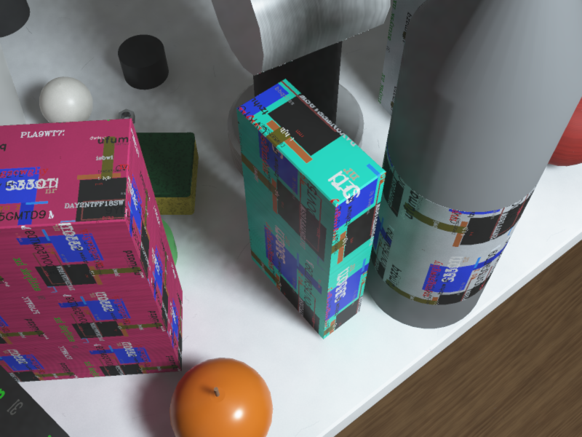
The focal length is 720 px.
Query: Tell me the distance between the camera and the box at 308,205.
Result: 38.9 cm
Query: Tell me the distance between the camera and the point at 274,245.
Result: 47.7 cm
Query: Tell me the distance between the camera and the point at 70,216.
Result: 32.8 cm
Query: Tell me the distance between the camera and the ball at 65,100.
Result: 57.6 cm
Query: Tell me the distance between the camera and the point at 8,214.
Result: 32.9 cm
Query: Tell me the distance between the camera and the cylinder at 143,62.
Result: 61.2 cm
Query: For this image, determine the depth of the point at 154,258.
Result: 40.5 cm
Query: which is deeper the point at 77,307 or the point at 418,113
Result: the point at 77,307
